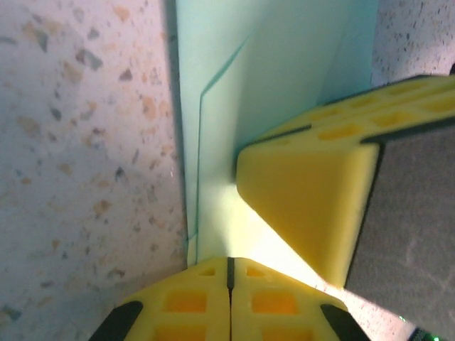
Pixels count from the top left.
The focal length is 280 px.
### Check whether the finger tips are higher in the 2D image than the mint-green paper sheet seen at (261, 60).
no

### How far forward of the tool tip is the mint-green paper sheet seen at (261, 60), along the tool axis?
20mm

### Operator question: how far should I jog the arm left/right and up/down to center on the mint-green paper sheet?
8mm to the right, 65mm up

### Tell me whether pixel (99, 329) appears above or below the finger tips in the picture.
below

